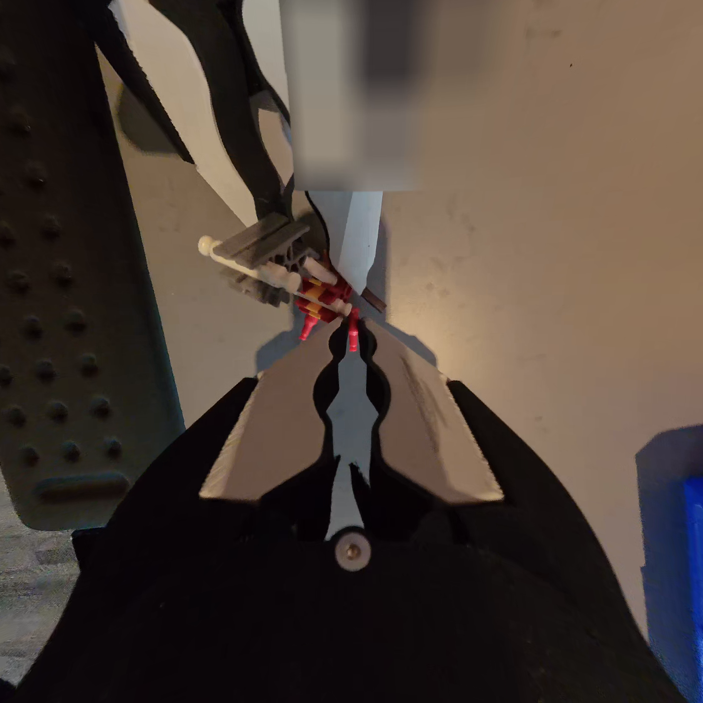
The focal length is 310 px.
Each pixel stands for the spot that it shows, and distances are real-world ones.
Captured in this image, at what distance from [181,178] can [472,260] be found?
151 mm

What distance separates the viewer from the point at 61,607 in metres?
1.082

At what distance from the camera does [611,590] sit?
50mm

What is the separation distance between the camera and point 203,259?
0.163 m

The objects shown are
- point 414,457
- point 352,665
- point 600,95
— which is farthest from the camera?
point 600,95

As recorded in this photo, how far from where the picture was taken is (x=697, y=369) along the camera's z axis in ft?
0.488

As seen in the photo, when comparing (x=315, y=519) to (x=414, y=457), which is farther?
(x=315, y=519)

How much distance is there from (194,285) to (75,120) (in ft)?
0.280

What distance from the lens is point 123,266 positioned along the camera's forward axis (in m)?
0.155

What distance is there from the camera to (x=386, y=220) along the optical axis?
6.01 inches

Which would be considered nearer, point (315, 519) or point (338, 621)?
point (338, 621)

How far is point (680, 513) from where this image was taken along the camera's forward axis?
0.520ft

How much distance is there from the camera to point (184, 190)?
0.521 ft

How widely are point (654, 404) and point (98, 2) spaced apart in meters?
0.261

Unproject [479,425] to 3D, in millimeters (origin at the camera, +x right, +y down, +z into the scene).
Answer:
(34, 19, 80)

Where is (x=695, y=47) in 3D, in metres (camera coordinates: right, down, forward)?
(0.148, -0.131, 0.131)

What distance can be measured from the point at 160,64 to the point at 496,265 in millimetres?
146

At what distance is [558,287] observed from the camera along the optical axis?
15.0cm

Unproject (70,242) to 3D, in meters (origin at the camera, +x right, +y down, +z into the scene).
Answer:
(-0.130, -0.051, 0.147)

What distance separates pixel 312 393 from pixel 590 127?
0.173 metres

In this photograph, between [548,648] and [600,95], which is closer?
[548,648]

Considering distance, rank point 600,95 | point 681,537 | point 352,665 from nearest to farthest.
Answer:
point 352,665, point 600,95, point 681,537
